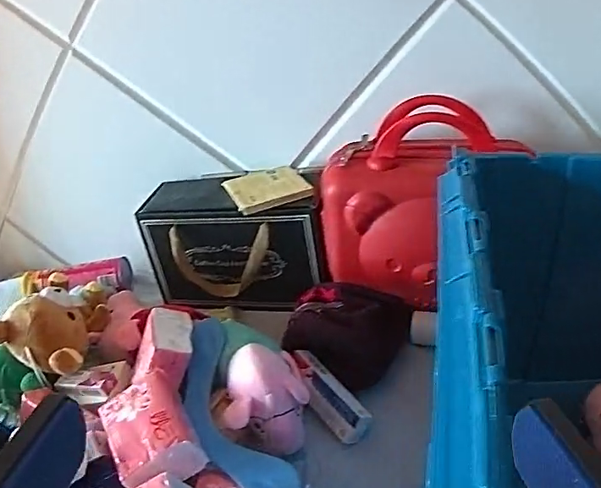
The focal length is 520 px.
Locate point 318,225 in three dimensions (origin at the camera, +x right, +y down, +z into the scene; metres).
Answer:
(0.023, -0.024, 0.657)

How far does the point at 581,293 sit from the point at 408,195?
0.735 ft

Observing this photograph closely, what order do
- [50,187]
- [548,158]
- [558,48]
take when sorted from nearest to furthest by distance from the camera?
[548,158]
[558,48]
[50,187]

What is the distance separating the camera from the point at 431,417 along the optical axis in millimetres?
563

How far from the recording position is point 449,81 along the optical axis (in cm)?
63.5

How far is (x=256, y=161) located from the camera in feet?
2.44

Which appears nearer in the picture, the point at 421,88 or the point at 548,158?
the point at 548,158

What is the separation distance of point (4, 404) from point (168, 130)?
44.5cm

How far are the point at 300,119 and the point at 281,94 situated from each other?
4.4 cm

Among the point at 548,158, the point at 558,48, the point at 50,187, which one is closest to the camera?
the point at 548,158

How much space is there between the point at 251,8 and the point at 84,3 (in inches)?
9.61

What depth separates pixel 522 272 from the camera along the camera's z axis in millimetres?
483

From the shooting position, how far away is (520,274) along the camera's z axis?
1.586 feet

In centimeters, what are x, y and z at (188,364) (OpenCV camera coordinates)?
(-12.2, 13.1, 54.5)

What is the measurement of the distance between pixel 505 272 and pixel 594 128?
0.919 feet

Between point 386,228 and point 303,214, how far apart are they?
0.11m

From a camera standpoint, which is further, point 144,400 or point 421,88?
point 421,88

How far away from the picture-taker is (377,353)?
0.60 meters

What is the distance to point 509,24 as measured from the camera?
0.57 meters

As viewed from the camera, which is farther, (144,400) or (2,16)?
(2,16)

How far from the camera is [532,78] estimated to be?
0.60 m

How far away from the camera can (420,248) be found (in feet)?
1.98

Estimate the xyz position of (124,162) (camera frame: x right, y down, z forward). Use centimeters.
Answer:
(-27.5, -12.8, 77.0)
